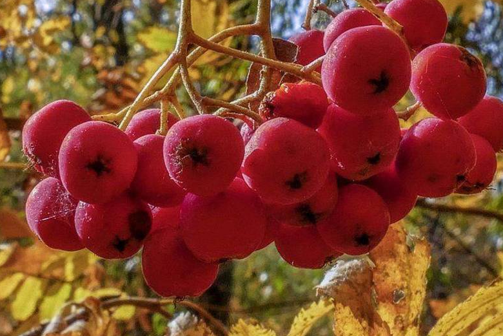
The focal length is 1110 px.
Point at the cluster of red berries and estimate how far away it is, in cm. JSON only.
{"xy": [280, 161], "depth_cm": 11.5}
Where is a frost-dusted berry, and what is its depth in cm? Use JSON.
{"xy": [367, 70], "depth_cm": 11.6}
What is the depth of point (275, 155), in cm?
11.6
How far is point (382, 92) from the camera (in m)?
0.117
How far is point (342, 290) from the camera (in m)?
0.139
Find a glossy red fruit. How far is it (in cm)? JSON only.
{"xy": [173, 260], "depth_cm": 12.3}
